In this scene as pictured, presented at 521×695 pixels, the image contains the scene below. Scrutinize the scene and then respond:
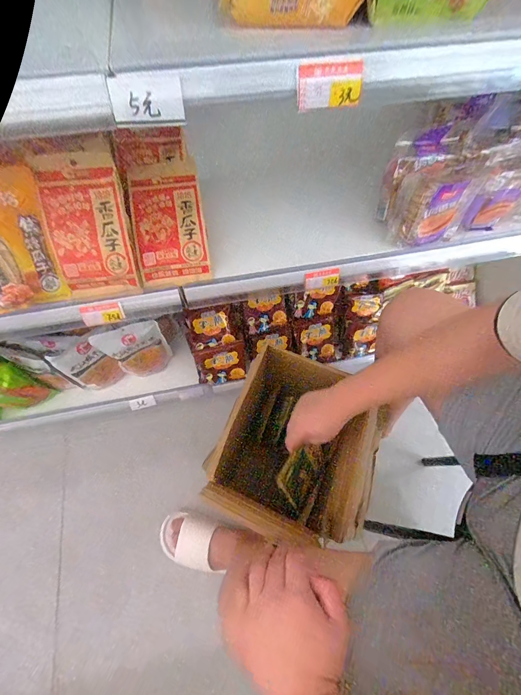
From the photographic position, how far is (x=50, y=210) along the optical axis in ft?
1.67

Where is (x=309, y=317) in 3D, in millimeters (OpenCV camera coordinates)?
(145, -89, 923)

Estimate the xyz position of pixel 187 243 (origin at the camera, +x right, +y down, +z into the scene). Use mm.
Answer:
(-133, -190, 569)

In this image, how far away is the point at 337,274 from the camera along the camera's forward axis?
0.64 m

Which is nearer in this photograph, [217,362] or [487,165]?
[487,165]

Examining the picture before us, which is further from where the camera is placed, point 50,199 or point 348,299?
point 348,299

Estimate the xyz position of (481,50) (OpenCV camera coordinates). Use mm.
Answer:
(246, -331, 348)

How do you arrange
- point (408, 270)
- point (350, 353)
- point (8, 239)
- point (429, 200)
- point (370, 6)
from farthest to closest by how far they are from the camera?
point (350, 353) > point (408, 270) > point (429, 200) > point (8, 239) > point (370, 6)

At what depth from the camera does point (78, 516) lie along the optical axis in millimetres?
987

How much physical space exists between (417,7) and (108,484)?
4.248 ft

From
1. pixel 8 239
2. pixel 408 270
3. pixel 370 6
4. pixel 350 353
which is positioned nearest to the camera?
pixel 370 6

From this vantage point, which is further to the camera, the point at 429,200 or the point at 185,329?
the point at 185,329

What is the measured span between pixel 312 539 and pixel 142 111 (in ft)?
2.17

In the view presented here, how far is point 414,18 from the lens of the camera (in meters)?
0.34

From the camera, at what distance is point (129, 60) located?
1.670ft

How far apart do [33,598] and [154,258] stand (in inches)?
42.72

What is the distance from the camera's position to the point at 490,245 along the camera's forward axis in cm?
69.5

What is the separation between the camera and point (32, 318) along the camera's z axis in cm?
57.2

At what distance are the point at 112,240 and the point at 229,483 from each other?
0.48 m

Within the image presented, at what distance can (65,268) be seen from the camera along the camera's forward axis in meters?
0.55

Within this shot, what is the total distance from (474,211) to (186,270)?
1.932ft

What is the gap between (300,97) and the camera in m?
0.33

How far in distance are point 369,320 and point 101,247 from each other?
731 mm
